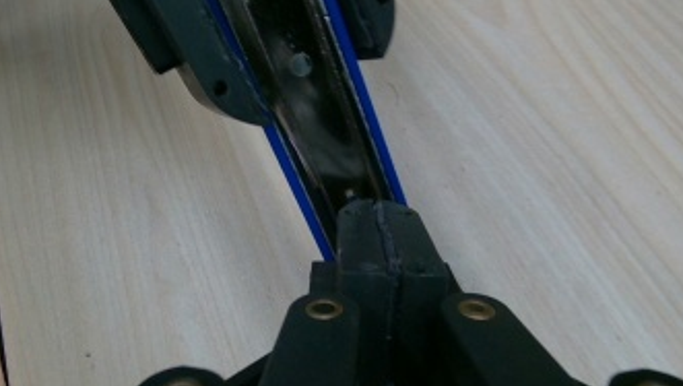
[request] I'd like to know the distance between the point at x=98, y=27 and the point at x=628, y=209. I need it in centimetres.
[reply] roughly 25 centimetres
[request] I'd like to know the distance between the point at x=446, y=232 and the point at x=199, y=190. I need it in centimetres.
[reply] roughly 10 centimetres
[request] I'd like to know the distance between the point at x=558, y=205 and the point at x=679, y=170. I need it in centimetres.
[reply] roughly 5 centimetres
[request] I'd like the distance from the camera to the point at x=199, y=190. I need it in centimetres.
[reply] Depth: 18 centimetres.
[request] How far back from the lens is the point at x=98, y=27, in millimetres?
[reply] The depth is 224 millimetres.
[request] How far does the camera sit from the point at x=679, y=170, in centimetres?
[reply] About 17 centimetres.
